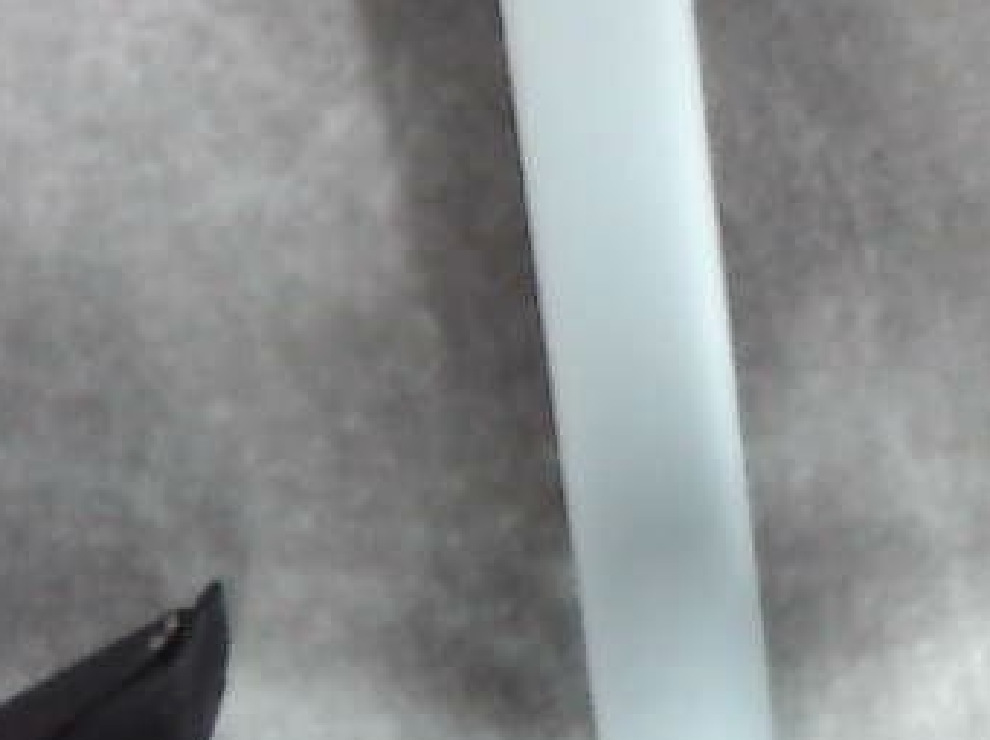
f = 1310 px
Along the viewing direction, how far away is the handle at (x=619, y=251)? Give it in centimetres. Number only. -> 12.7
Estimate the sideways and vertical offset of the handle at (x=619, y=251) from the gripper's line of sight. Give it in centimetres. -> left: 0.3 and up: 3.8
